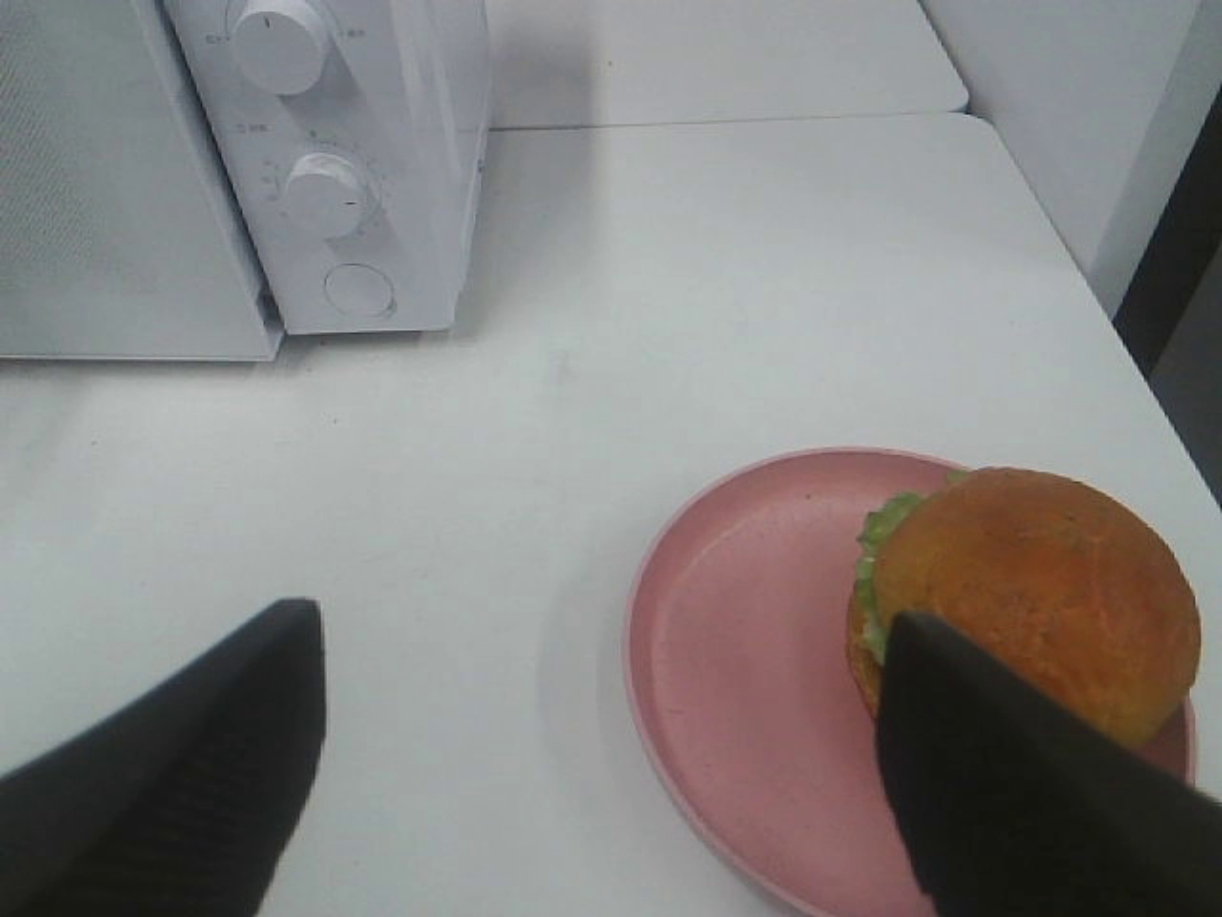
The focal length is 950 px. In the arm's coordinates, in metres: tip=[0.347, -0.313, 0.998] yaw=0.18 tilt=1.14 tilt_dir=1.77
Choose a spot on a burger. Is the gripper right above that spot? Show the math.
Burger: at (1039, 593)
Where the gripper would land: below the image
Offset right in the image ≈ 0.132 m
Offset up in the image ≈ 0.110 m
Image right, in the arm's axes = (cos(yaw), sin(yaw)) = (cos(0.18), sin(0.18)) = (0.984, 0.179)
Image up, in the arm's axes = (-sin(yaw), cos(yaw)) = (-0.179, 0.984)
Move = offset right × image right + offset up × image up = 0.132 × (0.984, 0.179) + 0.110 × (-0.179, 0.984) = (0.110, 0.132) m
Goal = tip + move = (0.347, -0.313) + (0.110, 0.132) = (0.457, -0.181) m
Distance to move = √(0.110² + 0.132²) = 0.172 m
Lined up (within 0.02 m)? 0.172 ≥ 0.02, so no
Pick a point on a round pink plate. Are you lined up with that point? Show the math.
Round pink plate: at (745, 667)
Where the gripper would land: below the image
Offset right in the image ≈ 0.052 m
Offset up in the image ≈ 0.140 m
Image right, in the arm's axes = (cos(yaw), sin(yaw)) = (cos(0.18), sin(0.18)) = (0.984, 0.179)
Image up, in the arm's axes = (-sin(yaw), cos(yaw)) = (-0.179, 0.984)
Move = offset right × image right + offset up × image up = 0.052 × (0.984, 0.179) + 0.140 × (-0.179, 0.984) = (0.026, 0.147) m
Goal = tip + move = (0.347, -0.313) + (0.026, 0.147) = (0.373, -0.166) m
Distance to move = √(0.026² + 0.147²) = 0.149 m
Lined up (within 0.02 m)? 0.149 ≥ 0.02, so no
